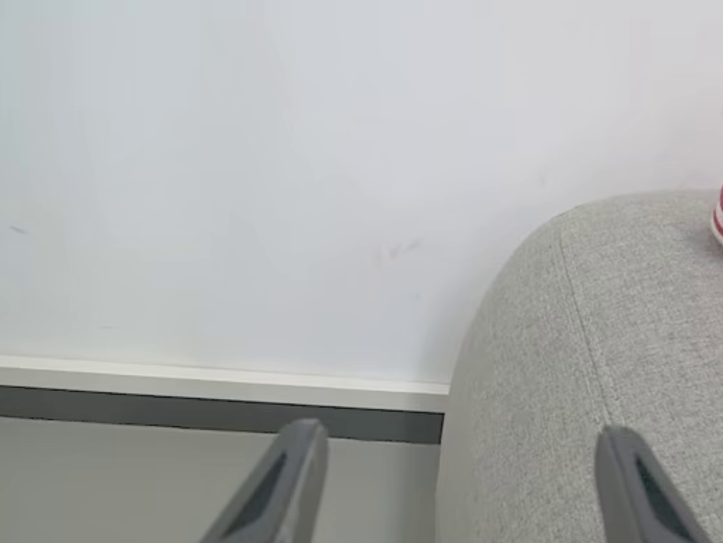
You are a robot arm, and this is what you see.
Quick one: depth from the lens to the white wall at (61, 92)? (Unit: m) 0.519 m
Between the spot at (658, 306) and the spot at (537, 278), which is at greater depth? The spot at (537, 278)
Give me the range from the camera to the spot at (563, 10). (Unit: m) 0.458 m
